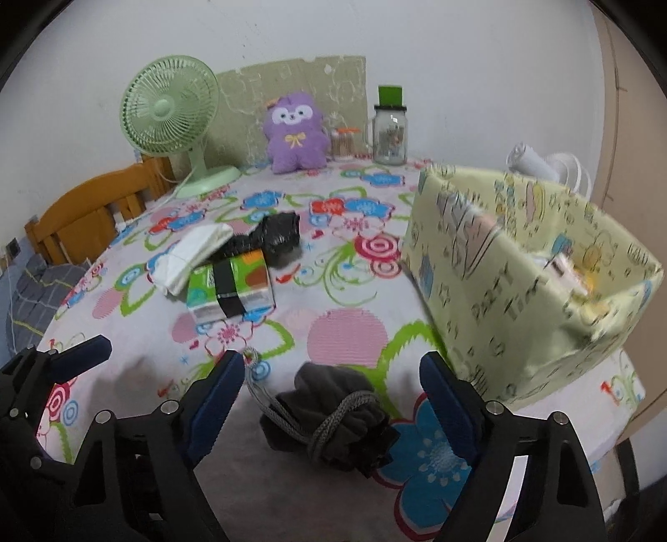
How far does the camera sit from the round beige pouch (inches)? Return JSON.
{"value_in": null}
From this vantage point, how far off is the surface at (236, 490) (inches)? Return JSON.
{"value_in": 3.9}
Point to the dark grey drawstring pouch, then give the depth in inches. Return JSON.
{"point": [333, 417], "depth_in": 4.0}
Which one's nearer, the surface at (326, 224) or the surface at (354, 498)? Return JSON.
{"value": "surface at (354, 498)"}
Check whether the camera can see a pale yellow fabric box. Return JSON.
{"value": true}
